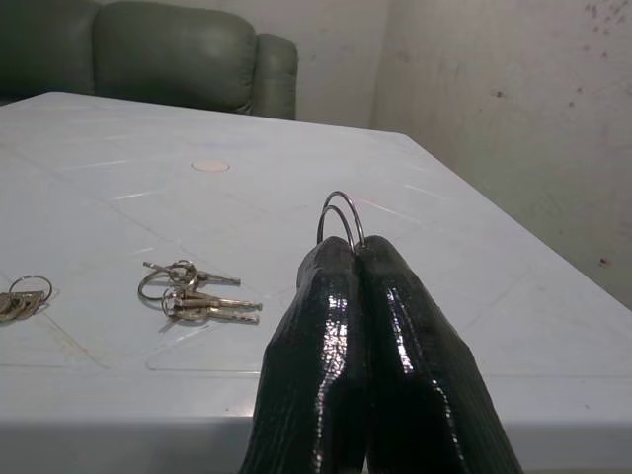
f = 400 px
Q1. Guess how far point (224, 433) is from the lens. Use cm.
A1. ~19 centimetres

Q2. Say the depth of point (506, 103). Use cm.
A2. ~82 centimetres

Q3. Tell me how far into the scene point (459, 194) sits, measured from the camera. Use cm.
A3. ~54 centimetres

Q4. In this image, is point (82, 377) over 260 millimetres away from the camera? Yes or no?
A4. no

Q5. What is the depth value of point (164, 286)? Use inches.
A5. ~11 inches

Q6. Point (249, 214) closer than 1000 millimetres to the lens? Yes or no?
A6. yes

